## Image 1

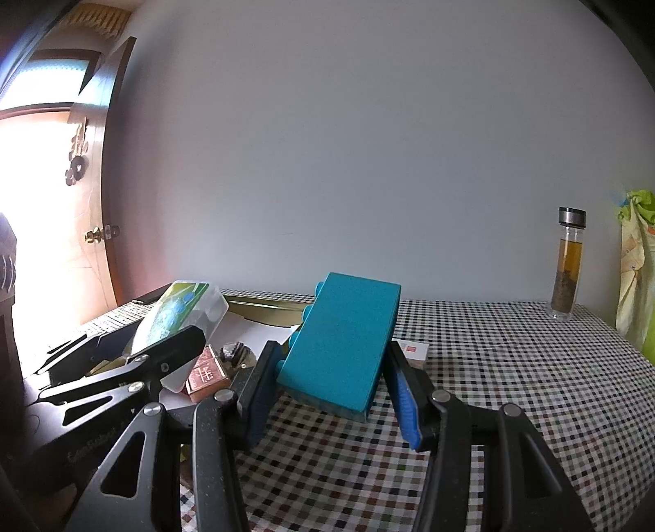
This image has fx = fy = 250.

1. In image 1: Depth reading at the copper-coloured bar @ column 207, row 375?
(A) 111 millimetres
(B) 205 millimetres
(B) 205 millimetres
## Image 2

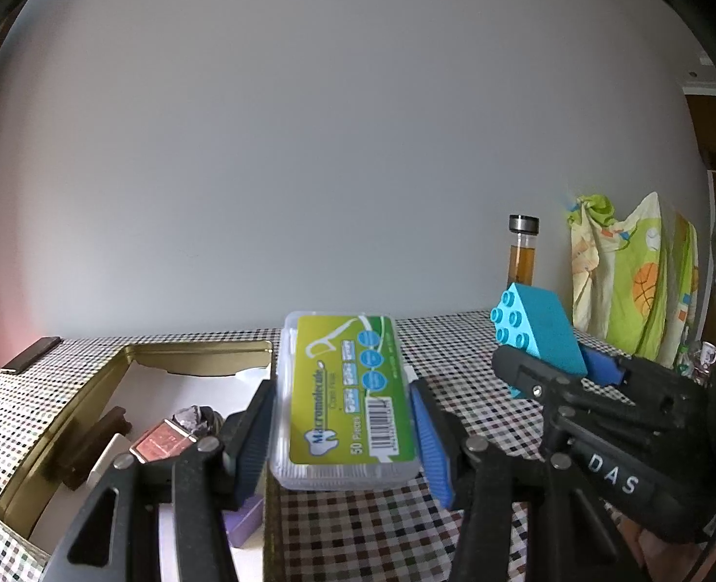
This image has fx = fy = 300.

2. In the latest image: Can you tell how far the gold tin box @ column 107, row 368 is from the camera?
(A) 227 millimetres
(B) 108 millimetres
(A) 227 millimetres
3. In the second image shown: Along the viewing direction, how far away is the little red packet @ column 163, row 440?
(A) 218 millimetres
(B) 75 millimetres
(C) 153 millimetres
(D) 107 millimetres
(C) 153 millimetres
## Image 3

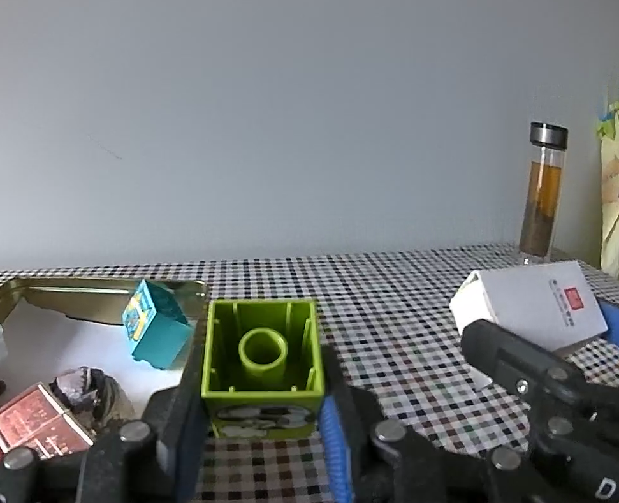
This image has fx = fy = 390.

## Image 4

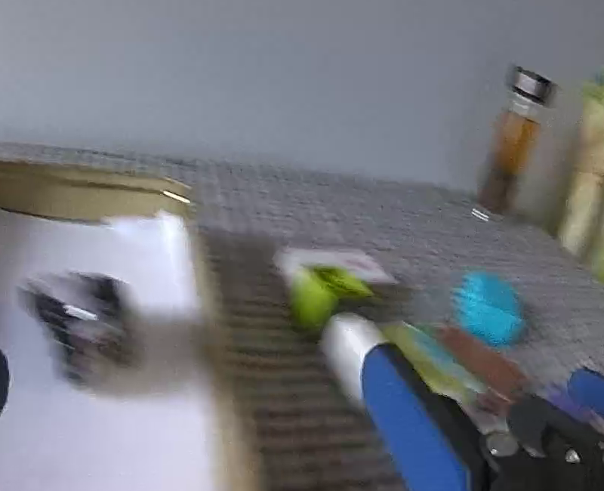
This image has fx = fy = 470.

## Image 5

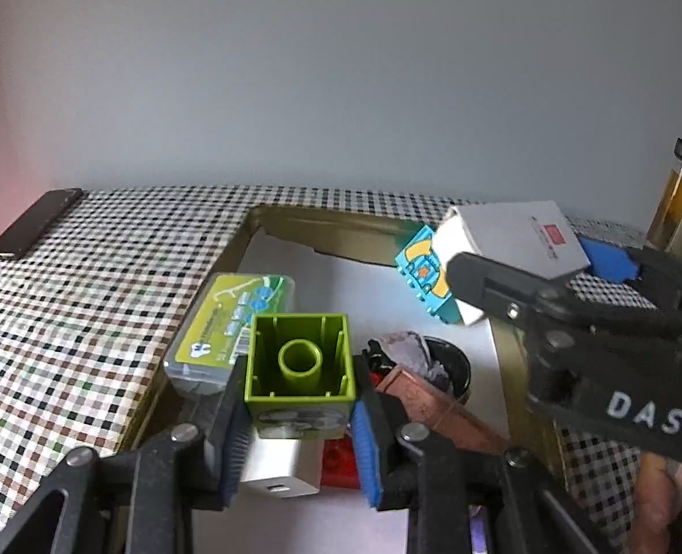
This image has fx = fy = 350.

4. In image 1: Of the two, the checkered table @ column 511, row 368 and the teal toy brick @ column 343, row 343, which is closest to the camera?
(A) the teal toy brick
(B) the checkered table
(A) the teal toy brick
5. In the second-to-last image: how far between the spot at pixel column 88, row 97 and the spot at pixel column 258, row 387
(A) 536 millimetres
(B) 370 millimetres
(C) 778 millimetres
(B) 370 millimetres
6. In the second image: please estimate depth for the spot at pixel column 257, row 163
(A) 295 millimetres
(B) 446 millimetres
(B) 446 millimetres
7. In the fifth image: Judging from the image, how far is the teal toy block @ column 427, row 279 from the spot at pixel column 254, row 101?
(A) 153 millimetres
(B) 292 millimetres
(B) 292 millimetres
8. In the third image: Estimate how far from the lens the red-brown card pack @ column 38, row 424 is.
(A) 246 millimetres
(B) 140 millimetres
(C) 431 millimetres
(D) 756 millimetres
(B) 140 millimetres
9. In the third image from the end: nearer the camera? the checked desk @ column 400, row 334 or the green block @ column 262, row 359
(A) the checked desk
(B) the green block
(B) the green block
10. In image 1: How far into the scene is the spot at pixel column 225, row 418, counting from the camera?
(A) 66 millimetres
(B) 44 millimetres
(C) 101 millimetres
(A) 66 millimetres
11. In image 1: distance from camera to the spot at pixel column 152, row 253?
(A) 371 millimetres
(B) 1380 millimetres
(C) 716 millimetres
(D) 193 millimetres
(C) 716 millimetres
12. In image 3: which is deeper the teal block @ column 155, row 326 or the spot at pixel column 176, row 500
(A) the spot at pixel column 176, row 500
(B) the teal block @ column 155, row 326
(B) the teal block @ column 155, row 326
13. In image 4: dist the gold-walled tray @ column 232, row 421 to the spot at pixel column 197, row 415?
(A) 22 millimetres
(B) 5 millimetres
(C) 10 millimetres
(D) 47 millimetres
(D) 47 millimetres
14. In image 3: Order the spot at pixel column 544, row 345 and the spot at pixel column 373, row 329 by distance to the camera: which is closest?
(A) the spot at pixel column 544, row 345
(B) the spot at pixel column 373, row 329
(A) the spot at pixel column 544, row 345
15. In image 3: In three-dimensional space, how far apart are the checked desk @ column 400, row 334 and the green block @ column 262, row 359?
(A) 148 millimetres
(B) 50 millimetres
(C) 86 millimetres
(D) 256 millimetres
(D) 256 millimetres
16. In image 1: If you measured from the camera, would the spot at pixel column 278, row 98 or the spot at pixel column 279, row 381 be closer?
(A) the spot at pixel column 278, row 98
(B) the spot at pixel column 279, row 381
(B) the spot at pixel column 279, row 381
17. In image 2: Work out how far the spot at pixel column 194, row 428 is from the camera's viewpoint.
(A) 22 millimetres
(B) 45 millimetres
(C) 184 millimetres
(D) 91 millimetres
(C) 184 millimetres
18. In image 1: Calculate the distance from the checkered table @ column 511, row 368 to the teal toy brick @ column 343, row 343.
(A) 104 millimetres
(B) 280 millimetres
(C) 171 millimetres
(B) 280 millimetres
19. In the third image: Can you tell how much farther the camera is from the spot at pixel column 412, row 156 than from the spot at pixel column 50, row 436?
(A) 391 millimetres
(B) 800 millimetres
(A) 391 millimetres
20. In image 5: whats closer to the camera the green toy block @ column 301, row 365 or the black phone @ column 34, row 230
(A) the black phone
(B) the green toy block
(B) the green toy block
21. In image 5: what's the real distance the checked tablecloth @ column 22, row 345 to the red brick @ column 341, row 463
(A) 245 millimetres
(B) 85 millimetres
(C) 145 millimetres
(A) 245 millimetres
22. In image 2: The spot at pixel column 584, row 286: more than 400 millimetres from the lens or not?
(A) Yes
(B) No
(A) Yes
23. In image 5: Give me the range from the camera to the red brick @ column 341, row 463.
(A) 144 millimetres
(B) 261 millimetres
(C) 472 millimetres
(A) 144 millimetres
